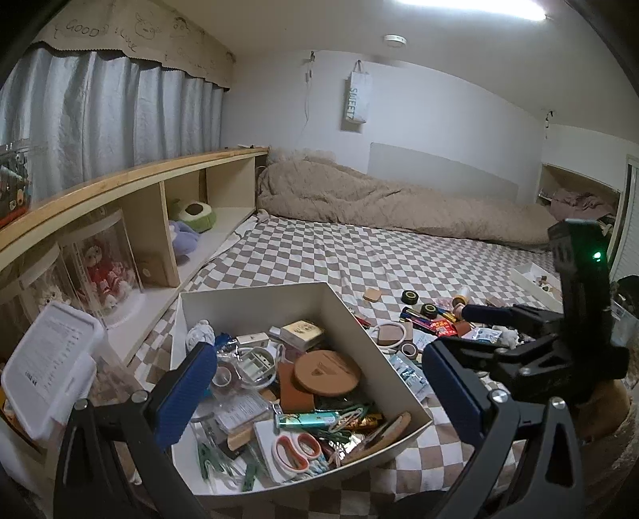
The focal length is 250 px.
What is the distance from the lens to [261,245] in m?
0.818

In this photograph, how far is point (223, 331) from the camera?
0.416m

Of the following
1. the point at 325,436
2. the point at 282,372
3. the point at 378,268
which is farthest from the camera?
the point at 378,268

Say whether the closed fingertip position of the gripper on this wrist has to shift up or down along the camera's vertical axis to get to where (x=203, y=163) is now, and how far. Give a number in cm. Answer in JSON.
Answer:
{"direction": "up", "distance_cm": 32.5}

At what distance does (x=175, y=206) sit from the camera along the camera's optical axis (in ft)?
2.463

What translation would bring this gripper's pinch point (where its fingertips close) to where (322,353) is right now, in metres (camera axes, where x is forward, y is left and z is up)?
(0.251, -0.009, -0.092)

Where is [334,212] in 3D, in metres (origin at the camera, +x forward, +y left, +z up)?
(1.101, -0.077, 0.281)

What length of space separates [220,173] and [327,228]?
0.568 metres

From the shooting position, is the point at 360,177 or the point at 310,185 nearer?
the point at 310,185

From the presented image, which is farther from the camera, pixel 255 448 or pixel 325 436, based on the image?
pixel 325 436

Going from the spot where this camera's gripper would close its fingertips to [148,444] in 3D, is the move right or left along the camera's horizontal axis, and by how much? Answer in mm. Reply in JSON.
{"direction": "left", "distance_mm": 47}

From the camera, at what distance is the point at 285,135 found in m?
1.234

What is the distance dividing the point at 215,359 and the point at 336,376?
0.858 ft

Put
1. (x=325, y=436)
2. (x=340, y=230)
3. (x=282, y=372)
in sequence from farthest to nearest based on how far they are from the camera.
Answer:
(x=340, y=230) → (x=282, y=372) → (x=325, y=436)

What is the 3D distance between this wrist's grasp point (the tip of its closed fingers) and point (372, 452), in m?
0.161

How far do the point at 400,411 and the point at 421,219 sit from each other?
3.467 ft

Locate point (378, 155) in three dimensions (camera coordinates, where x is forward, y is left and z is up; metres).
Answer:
(1.270, -0.353, 0.689)

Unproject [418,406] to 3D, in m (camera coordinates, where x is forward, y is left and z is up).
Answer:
(0.232, -0.115, -0.150)

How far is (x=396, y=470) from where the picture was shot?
246 millimetres

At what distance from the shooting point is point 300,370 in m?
0.336

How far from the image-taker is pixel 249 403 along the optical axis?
285 mm

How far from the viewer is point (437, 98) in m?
1.056

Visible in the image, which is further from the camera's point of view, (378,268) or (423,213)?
(423,213)

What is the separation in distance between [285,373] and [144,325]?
0.302 m

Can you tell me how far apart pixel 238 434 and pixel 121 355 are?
27.0 centimetres

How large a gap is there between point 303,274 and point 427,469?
0.580 meters

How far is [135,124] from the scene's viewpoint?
21.04 inches
